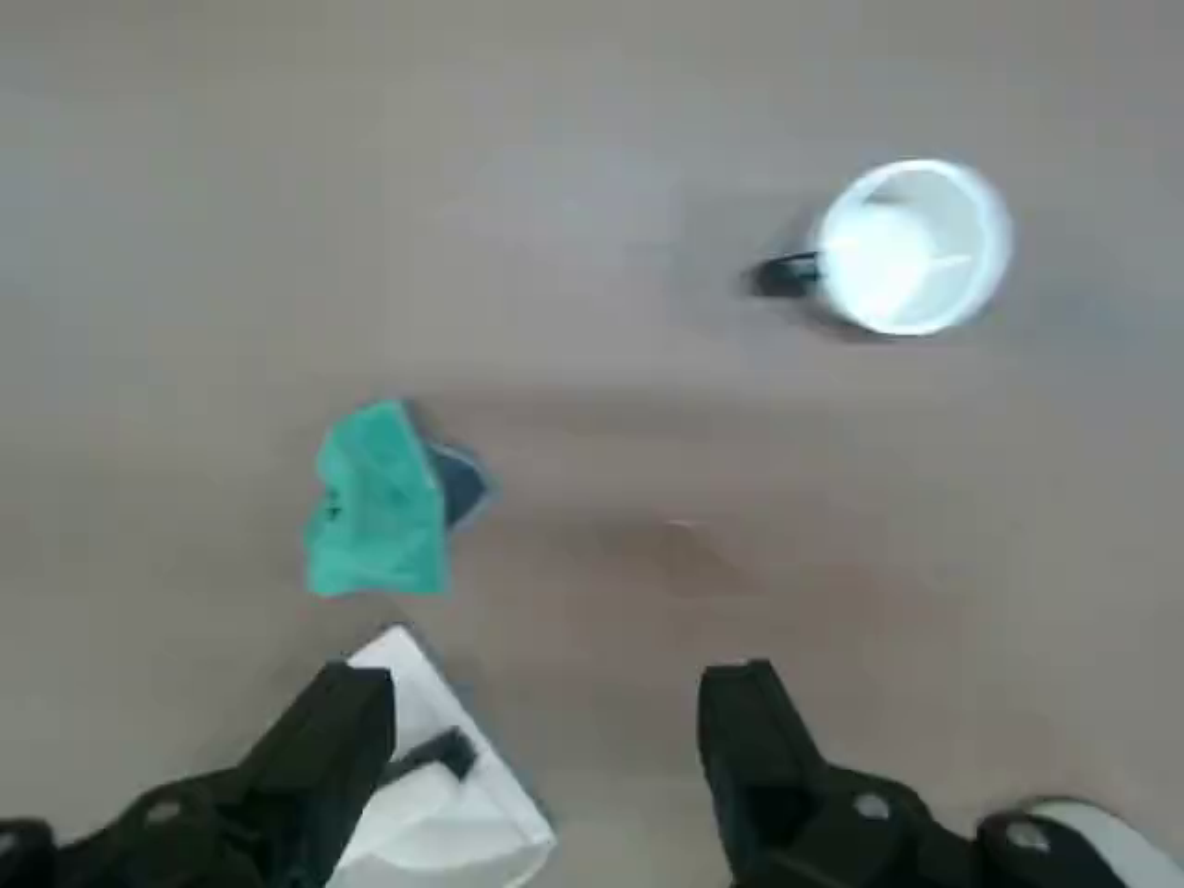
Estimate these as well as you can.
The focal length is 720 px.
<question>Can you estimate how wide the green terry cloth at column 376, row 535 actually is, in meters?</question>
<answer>It measures about 0.09 m.</answer>
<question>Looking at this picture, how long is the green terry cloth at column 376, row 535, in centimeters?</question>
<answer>I'd say 14 cm.</answer>
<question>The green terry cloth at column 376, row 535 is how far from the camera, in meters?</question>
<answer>0.51 m, roughly.</answer>
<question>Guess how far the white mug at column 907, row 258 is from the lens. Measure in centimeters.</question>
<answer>Approximately 46 cm.</answer>
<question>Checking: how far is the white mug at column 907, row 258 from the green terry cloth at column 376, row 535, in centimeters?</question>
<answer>Around 41 cm, point to point.</answer>
